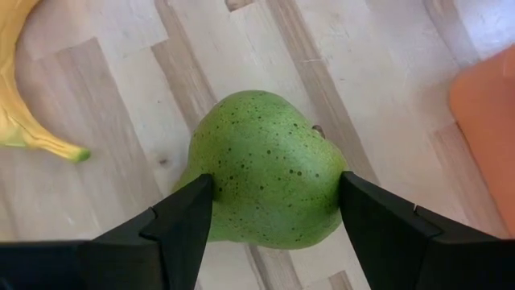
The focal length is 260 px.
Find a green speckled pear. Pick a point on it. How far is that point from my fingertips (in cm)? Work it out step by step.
Where the fingertips would meet: at (281, 188), depth ≈ 10.9 cm
Green speckled pear: at (269, 174), depth ≈ 10.0 cm
Ahead = object depth − fingertip depth = 10.0 − 10.9 = -0.9 cm
Right of the fingertips ≈ -0.5 cm
Down from the fingertips ≈ -0.7 cm
Straight-line distance = √(ahead² + right² + down²) = √((-0.9)² + (-0.5)² + (-0.7)²) = 1.2 cm
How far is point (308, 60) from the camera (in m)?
0.172
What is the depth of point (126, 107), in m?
0.169
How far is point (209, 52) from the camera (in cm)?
17.2
